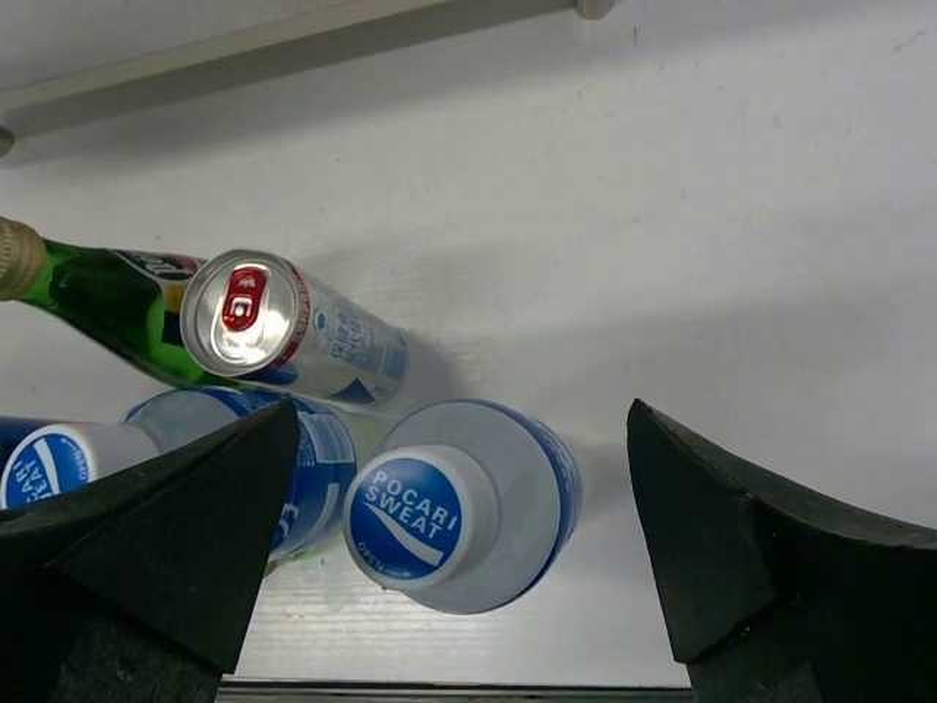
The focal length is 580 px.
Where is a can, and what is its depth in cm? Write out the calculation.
Location: (265, 322)
Endpoints: (284, 385), (308, 275)
Span in the image = sqrt((308 - 284)^2 + (385 - 275)^2) = 113 px
True span ≈ 4.5 cm
Depth = focal length * true span / span in the image = 580 * 4.5 / 113 = 23.1 cm
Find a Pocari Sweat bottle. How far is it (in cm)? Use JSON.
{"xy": [463, 511], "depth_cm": 11.7}
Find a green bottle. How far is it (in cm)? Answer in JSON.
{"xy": [119, 296], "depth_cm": 22.3}
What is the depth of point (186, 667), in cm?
9.5
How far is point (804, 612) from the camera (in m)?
0.07
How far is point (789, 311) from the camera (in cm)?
30.4
